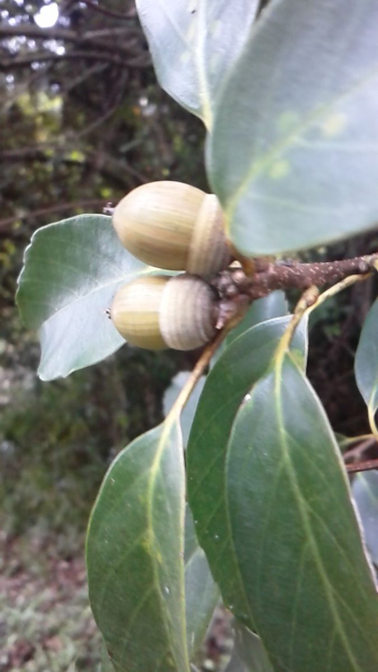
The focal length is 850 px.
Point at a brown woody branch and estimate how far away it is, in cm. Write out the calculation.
Location: (288, 276)
Opposite edges: (214, 285), (377, 259)
Apparent size = sqrt((377 - 214)^2 + (285 - 259)^2) = 165 px
Actual size ≈ 2.8 cm
Distance = focal length * actual size / apparent size = 850 * 2.8 / 165 = 14.4 cm
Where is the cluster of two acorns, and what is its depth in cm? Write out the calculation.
Location: (172, 248)
Opposite edges: (167, 346), (173, 182)
Apparent size = sqrt((173 - 167)^2 + (346 - 182)^2) = 164 px
Actual size ≈ 2.6 cm
Distance = focal length * actual size / apparent size = 850 * 2.6 / 164 = 13.5 cm
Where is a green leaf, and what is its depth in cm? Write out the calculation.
Location: (214, 446)
Opposite edges: (224, 601), (248, 330)
Apparent size = sqrt((248 - 224)^2 + (601 - 330)^2) = 272 px
Actual size ≈ 5.0 cm
Distance = focal length * actual size / apparent size = 850 * 5.0 / 272 = 15.6 cm
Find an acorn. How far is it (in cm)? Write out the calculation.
Location: (173, 228)
Opposite edges: (118, 204), (230, 255)
Apparent size = sqrt((230 - 118)^2 + (255 - 204)^2) = 123 px
Actual size ≈ 2.0 cm
Distance = focal length * actual size / apparent size = 850 * 2.0 / 123 = 13.8 cm
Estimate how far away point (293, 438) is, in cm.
13.6
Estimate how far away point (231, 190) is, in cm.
11.1
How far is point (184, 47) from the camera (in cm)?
15.8
